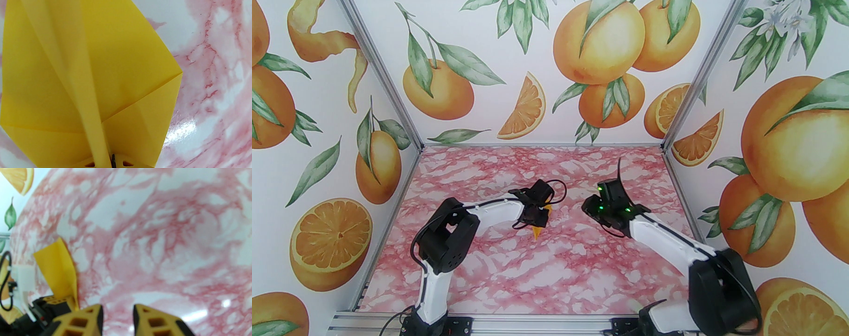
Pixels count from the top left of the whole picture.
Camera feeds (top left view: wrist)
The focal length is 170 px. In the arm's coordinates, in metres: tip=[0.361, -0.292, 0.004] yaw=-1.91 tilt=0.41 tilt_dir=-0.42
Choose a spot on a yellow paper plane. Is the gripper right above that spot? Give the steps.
Yellow paper plane: at (65, 73)
Spot straight below the gripper: (99, 155)
Error right in the image ≈ -0.017 m
Error up in the image ≈ 0.048 m
Image right, in the arm's axes = (cos(yaw), sin(yaw)) = (cos(-1.91), sin(-1.91)) = (-0.333, -0.943)
Image up, in the arm's axes = (-sin(yaw), cos(yaw)) = (0.943, -0.333)
Move = error right × image right + error up × image up = -0.017 × (-0.333, -0.943) + 0.048 × (0.943, -0.333) = (0.051, 0.000) m
Target = tip + move = (0.361, -0.292) + (0.051, 0.000) = (0.412, -0.292) m
Distance to move = √(0.051² + 0.000²) = 0.051 m
Lined up (within 0.02 m)? 0.051 ≥ 0.02, so no
